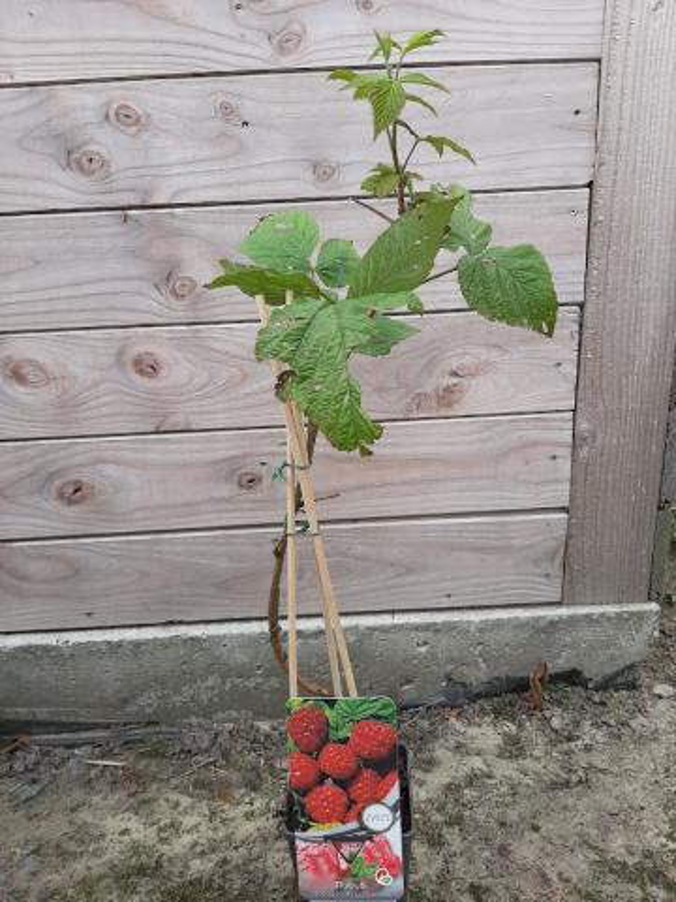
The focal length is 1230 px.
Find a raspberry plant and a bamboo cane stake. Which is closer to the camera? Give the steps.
Raspberry plant: at (380, 273), depth ≈ 110.1 cm
Bamboo cane stake: at (316, 534), depth ≈ 132.2 cm
Compare the depths: 110.1 < 132.2
Closer to the camera: raspberry plant
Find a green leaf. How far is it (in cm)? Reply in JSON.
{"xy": [329, 359], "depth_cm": 105.0}
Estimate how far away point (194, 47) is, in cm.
149.8
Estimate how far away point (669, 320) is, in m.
1.645
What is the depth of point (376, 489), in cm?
173.0
